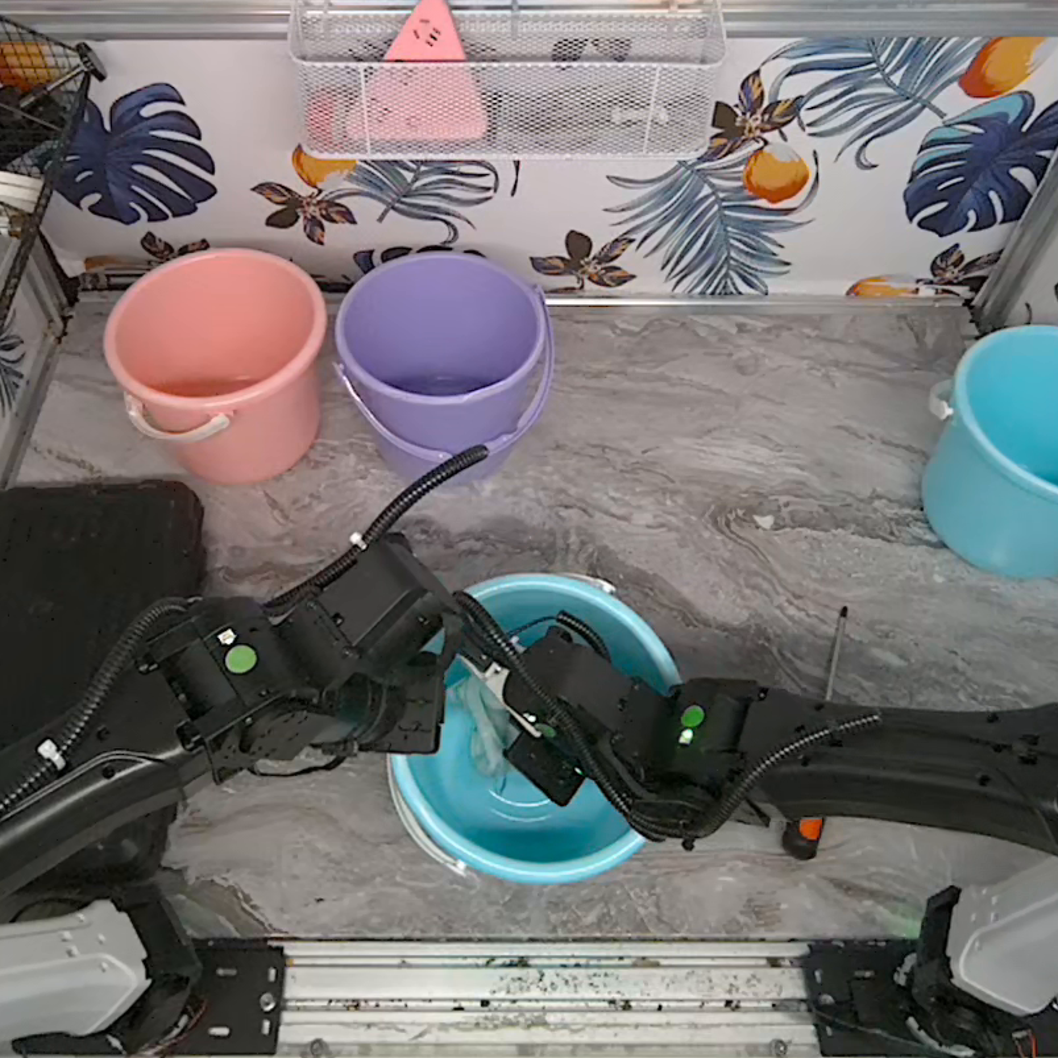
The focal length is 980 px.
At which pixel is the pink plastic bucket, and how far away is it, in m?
(224, 332), 1.082 m
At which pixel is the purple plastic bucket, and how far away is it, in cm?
(471, 339), 110.0 cm
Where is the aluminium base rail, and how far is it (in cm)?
(351, 1007), 77.1 cm
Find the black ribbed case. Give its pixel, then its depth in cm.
(4, 608), 89.3 cm
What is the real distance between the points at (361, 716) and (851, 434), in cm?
74.0
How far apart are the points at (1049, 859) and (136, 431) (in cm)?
81.0
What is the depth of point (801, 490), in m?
1.07
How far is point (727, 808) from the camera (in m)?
0.56
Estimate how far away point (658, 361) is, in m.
1.19
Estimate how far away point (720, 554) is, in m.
1.02
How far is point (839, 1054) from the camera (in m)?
0.73
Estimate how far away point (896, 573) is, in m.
1.01
